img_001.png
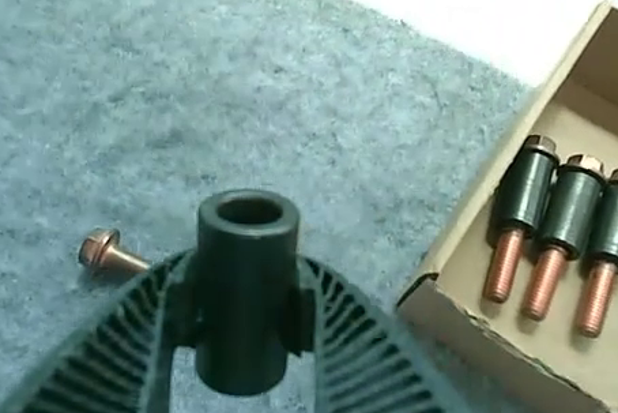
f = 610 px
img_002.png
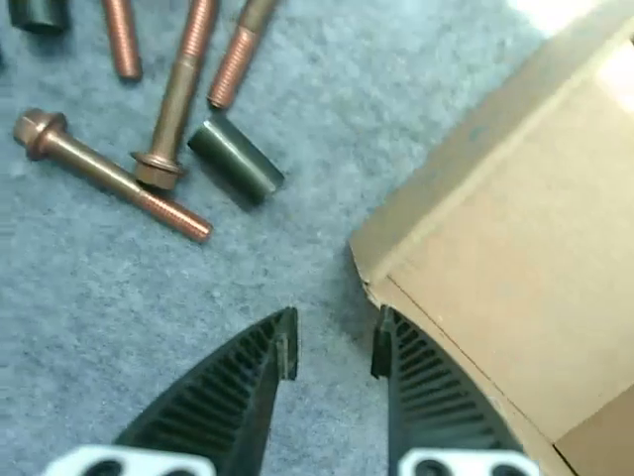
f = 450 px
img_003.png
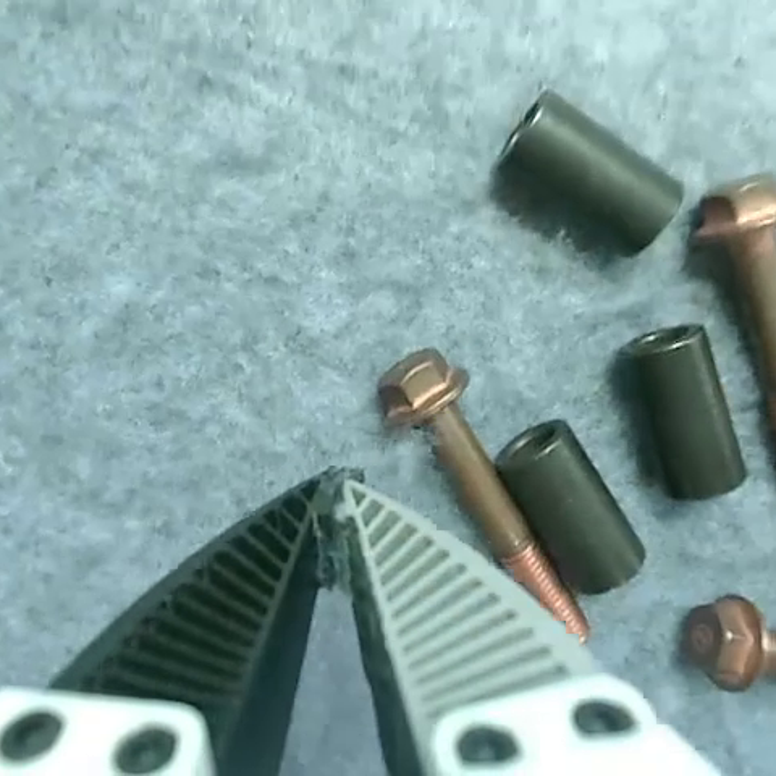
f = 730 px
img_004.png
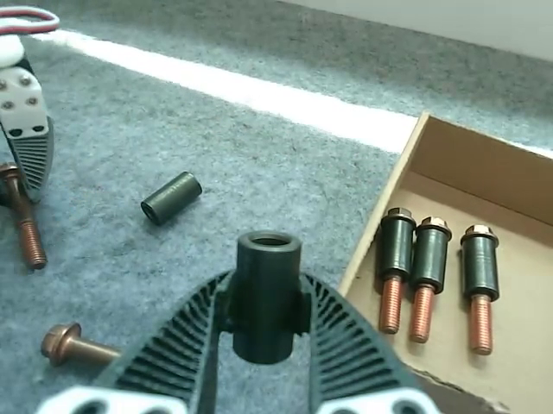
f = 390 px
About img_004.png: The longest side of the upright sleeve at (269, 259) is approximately 39 millimetres.
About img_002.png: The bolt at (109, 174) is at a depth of 166 millimetres.
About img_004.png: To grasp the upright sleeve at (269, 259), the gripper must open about 23 millimetres.
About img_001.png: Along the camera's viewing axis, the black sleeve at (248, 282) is 102 millimetres out.
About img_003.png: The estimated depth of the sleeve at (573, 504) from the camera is 150 millimetres.
